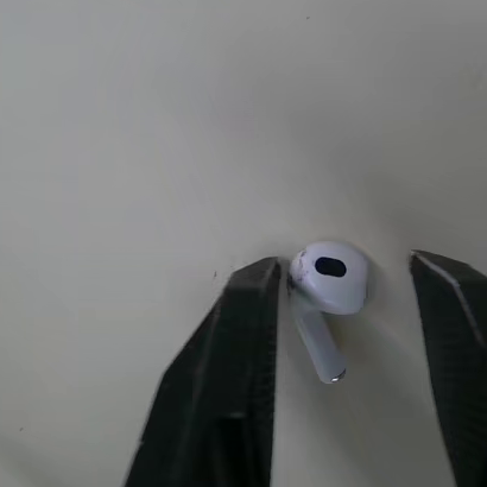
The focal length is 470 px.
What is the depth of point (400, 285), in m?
0.10
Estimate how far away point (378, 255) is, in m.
0.10
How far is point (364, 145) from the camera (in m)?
0.10
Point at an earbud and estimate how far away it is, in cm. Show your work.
Pixel: (328, 272)
Edge pixels: (320, 377), (331, 242)
Size in pixels = √((331 − 320)² + (377 − 242)²) = 135 px
Real size ≈ 2.9 cm
Distance from the camera = focal length × real size / size in pixels = 470 × 2.9 / 135 = 10.1 cm
